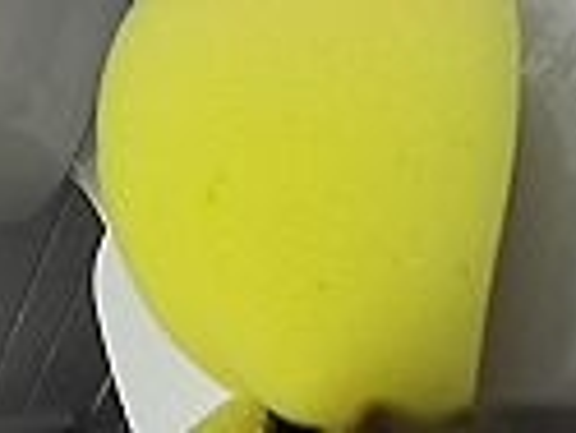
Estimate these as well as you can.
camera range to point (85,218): 60.2 cm.
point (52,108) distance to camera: 30.0 cm.
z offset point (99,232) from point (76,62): 33.8 cm.
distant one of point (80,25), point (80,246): Point (80,246).
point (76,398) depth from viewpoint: 79.1 cm.
